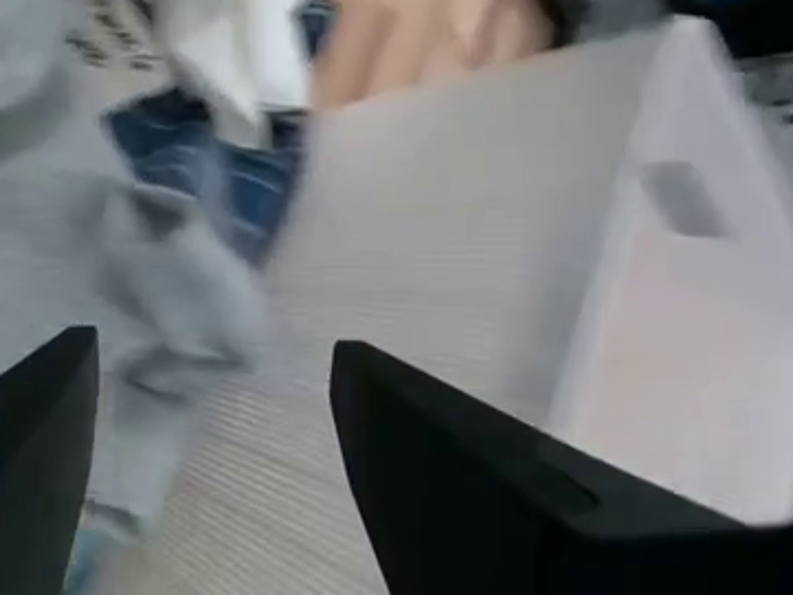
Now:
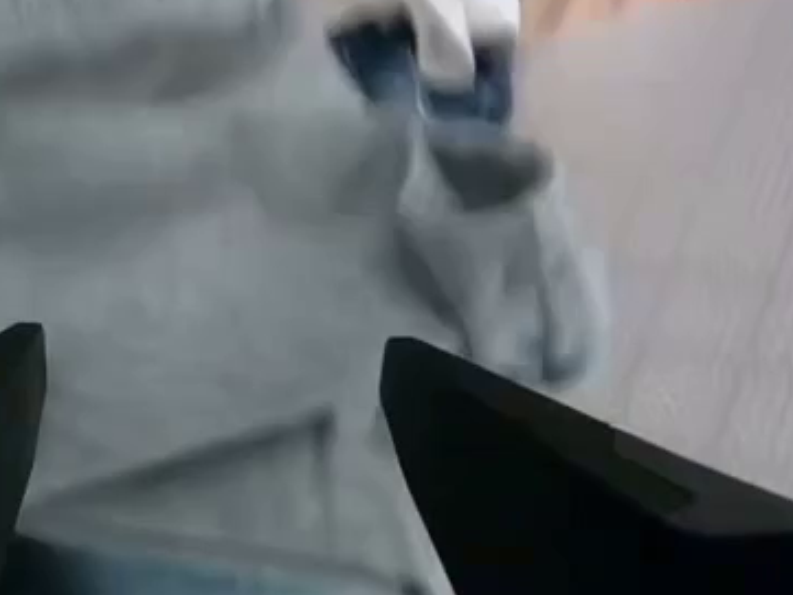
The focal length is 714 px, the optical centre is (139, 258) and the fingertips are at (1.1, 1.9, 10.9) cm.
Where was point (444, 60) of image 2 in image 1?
[234, 127]
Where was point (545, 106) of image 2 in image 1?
[335, 163]
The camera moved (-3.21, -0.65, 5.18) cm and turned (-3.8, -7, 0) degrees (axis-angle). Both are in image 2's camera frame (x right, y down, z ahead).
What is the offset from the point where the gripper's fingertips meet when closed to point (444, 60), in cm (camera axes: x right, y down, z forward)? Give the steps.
In image 1: (234, 127)
Lens distortion: small
With the camera's turn undone = (234, 127) rotated by (3.8, 7, 0) degrees = (327, 73)
Shift in x = 327 − 444 = -117 px
Pixels from centre = 327 − 139 = 188 px
Depth = (focal length × move right − pixels from centre × move ahead) ÷ shift = (714 × (-3.21) − 188 × 5.18) ÷ (-117) = (-2291.94 − 973.84) ÷ (-117) = -3265.78 ÷ (-117) = 27.9 cm
Right of the camera = (x − centre x) × depth ÷ focal length = (444 − 139) × 27.9 ÷ 714 = 11.9 cm
Down from the camera = (y − centre y) × depth ÷ focal length = (60 − 258) × 27.9 ÷ 714 = -7.7 cm
Offset = (right, down, depth) − fingertips = (11.9, -7.7, 27.9) − (1.1, 1.9, 10.9) = (10.8, -9.6, 17.0) cm
Between the fingers? no
